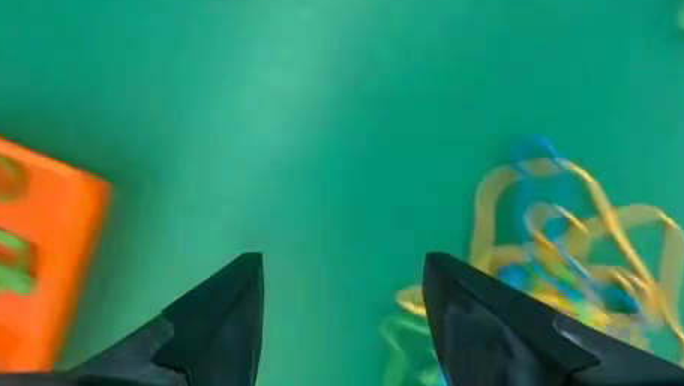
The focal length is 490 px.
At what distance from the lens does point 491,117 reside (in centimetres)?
24.4

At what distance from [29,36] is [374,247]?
20.7cm

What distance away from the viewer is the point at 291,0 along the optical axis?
9.29 inches

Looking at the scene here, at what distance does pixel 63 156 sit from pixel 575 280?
10.53 inches

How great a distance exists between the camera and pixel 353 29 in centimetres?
23.8

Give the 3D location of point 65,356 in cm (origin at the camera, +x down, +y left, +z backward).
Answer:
(8.9, 15.1, -25.1)

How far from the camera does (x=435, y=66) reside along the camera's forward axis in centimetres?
24.1

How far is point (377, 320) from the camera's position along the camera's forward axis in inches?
9.99

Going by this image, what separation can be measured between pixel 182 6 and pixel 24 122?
0.338 ft

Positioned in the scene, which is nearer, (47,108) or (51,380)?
(51,380)

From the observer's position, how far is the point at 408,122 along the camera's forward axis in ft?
0.799

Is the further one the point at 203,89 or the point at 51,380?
the point at 203,89

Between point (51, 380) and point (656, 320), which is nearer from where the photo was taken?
point (51, 380)

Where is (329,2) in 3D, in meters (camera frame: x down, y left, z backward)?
(-0.093, 0.007, -0.236)

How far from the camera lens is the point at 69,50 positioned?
0.236m

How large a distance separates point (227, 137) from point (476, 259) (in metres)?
0.139

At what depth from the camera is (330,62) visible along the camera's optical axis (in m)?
0.240

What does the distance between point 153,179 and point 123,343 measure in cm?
19.4

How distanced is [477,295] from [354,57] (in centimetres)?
17.7

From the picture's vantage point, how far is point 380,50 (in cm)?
24.0

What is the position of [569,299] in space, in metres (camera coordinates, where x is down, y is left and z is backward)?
(0.052, -0.110, -0.247)
